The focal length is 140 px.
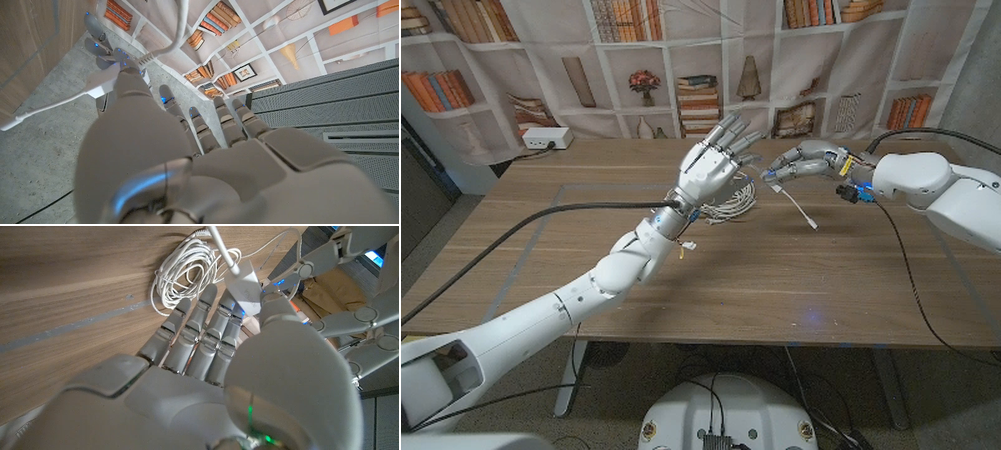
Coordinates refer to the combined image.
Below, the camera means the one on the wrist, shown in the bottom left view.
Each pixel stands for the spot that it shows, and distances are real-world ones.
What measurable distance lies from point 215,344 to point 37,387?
442mm

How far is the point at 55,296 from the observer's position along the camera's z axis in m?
0.204

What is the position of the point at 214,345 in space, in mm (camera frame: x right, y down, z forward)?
(10, 2, 116)

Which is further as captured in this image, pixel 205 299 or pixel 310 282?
pixel 310 282

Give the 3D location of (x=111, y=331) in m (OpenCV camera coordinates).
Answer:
(-0.217, -0.027, 0.332)

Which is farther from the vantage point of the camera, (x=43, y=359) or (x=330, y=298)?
(x=330, y=298)

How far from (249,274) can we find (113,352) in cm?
42.5

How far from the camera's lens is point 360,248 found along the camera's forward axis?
126mm

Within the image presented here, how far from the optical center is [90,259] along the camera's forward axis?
0.646ft

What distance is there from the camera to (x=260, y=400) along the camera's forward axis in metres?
0.049

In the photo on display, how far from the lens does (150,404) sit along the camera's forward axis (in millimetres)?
59

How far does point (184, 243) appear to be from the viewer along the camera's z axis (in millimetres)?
272

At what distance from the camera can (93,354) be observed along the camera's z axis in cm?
35.4

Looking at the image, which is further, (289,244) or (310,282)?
(310,282)

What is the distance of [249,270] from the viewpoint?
10.3 centimetres

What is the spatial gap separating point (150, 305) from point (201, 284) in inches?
5.47

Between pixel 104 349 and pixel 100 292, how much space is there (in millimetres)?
178
